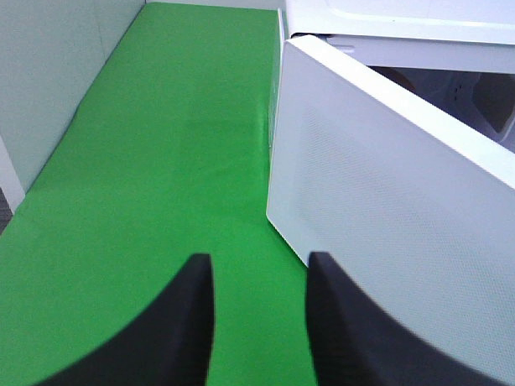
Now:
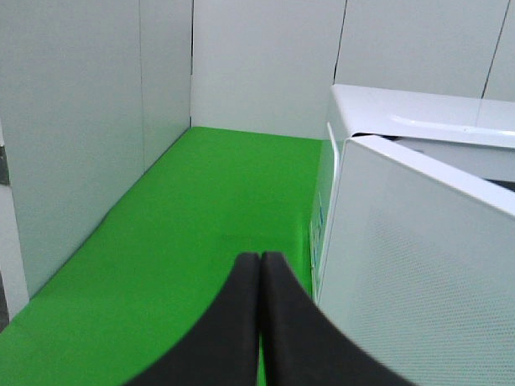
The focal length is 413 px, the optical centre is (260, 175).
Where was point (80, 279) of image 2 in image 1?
[66, 172]
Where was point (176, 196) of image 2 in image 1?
[141, 85]
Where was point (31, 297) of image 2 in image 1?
[26, 191]
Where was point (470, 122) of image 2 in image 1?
[403, 11]
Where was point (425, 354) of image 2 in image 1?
[346, 215]
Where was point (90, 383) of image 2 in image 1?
[93, 254]
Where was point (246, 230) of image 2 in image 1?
[211, 114]
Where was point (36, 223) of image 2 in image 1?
[14, 127]
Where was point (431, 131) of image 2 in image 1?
[364, 26]
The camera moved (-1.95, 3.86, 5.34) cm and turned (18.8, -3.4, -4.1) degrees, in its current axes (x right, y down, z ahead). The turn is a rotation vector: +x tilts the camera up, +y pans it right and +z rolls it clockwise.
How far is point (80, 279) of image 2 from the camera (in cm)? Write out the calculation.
Match in image 1: (66, 172)
Lens distortion: small
Without the rotation = (66, 172) rotated by (-18.8, 3.4, 4.1) degrees = (83, 297)
Shift in y = 297 - 279 = 18 px
Pixels from centre = 297 - 175 = 122 px
Depth = (focal length * move down - pixels from centre * move ahead) / shift = (413 * 3.86 - 122 * 5.34) / 18 = (1594.18 - 651.48) / 18 = 942.7 / 18 = 52.4 cm
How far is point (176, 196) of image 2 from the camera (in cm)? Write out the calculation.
Match in image 1: (141, 85)
Lens distortion: small
Without the rotation = (141, 85) rotated by (-18.8, 3.4, 4.1) degrees = (171, 215)
Shift in y = 215 - 196 = 19 px
Pixels from centre = 215 - 175 = 40 px
Depth = (focal length * move down - pixels from centre * move ahead) / shift = (413 * 3.86 - 40 * 5.34) / 19 = (1594.18 - 213.6) / 19 = 1380.58 / 19 = 72.7 cm
